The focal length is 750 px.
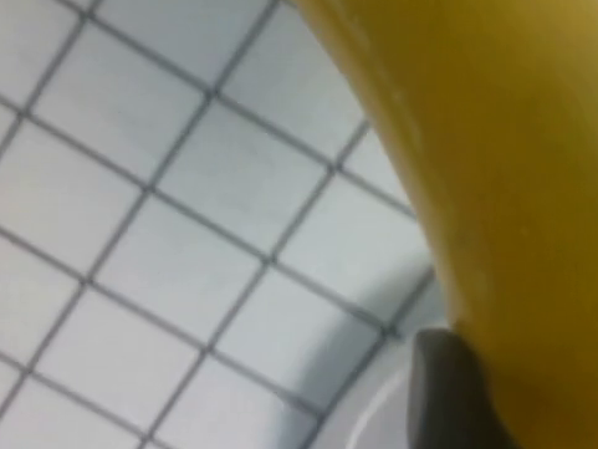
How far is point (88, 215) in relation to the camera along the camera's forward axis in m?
0.25

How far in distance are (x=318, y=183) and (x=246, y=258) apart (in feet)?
0.11

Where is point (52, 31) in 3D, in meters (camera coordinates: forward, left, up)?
(0.247, 0.080, 0.062)

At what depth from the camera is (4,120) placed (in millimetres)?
251

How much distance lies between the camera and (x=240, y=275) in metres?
0.25

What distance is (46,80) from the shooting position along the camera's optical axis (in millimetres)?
249

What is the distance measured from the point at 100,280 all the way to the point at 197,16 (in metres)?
0.09

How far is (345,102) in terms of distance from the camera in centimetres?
24.6

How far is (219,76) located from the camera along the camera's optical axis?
24.7 cm

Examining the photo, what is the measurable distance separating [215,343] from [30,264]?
0.07 m

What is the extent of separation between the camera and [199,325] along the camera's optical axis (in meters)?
0.26

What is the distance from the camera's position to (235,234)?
252 millimetres

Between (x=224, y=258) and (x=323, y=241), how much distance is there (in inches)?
1.34

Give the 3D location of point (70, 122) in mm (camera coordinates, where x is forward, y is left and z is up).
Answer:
(250, 75, 34)

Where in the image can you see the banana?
[521,134]
